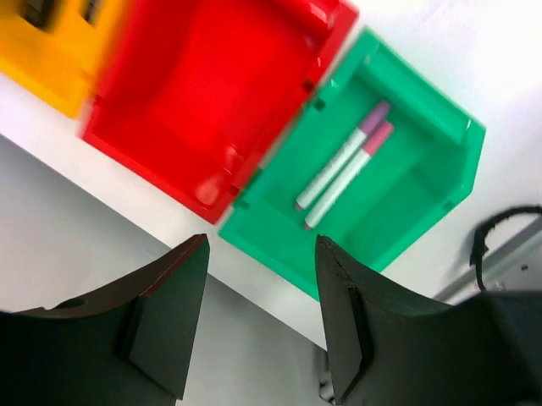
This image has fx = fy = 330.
Input: With the gripper held fixed, is a leftward move what the green bin near column 418, row 177 needs to line up with it?
Output: yes
Input: The bare red bin near column 206, row 79 needs to end up where the green bin near column 418, row 177 is; how far left/right, up/down and forward/back should it go by the camera's axes? [millimeters]
Output: 178 right; 85 down; 15 back
Input: Which is it in the photo: is the green bin near column 418, row 177 up or down from the yellow bin near column 53, row 59?
Output: down
Input: To close up the space between the gripper and the yellow bin near column 53, row 59, which way should the gripper move sideways?
Output: left
Input: Is a 140 mm forward movement of the gripper going to undershoot the yellow bin near column 53, row 59 with the fingertips?
Output: yes
